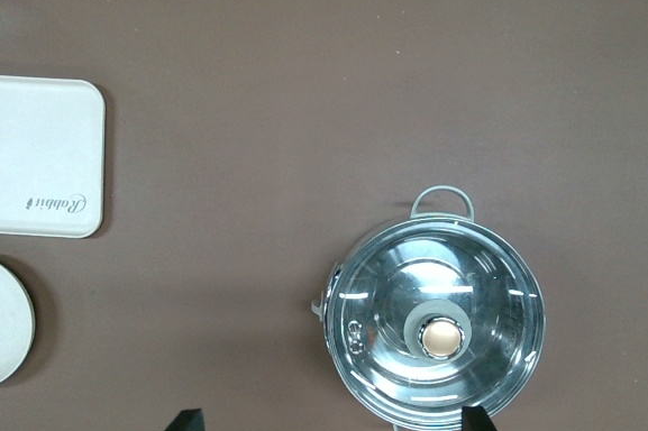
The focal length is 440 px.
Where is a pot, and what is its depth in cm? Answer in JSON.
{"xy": [437, 328], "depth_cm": 43.3}
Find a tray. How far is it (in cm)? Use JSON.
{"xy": [51, 156], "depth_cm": 61.2}
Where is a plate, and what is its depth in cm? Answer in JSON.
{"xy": [12, 323], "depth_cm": 62.1}
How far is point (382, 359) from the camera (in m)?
0.550
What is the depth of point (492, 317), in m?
0.561
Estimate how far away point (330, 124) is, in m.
0.603
